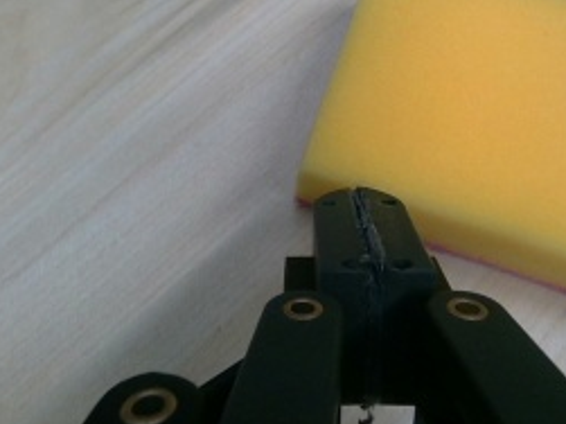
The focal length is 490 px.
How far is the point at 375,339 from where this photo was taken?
7.8cm

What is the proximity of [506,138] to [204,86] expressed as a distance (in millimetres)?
84

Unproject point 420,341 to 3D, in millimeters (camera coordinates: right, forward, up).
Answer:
(21, 75, -20)

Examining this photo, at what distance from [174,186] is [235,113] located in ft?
0.089

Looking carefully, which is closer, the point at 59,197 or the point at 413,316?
the point at 413,316

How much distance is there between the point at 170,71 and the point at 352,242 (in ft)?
0.291

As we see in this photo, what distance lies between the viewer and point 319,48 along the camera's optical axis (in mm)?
147

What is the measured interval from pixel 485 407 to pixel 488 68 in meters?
0.087

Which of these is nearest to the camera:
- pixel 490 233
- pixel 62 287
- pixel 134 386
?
pixel 134 386

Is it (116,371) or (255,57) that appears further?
(255,57)

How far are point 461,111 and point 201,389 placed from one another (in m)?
0.083

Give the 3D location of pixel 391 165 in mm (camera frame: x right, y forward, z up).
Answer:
(24, 109, 10)

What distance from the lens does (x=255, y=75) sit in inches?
5.68

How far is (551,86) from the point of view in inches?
4.45

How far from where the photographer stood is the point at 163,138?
139 mm

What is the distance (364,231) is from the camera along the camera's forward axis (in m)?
0.086

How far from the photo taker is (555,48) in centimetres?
11.5

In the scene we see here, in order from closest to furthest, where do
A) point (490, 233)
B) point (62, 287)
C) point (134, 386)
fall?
point (134, 386) → point (490, 233) → point (62, 287)

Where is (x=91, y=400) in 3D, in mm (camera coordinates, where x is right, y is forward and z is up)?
(-46, 122, -46)

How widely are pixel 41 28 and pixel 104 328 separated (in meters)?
0.090

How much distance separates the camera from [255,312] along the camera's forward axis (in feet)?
0.419

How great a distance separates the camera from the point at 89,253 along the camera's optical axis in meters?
0.131

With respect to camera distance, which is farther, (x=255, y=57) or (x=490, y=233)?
(x=255, y=57)
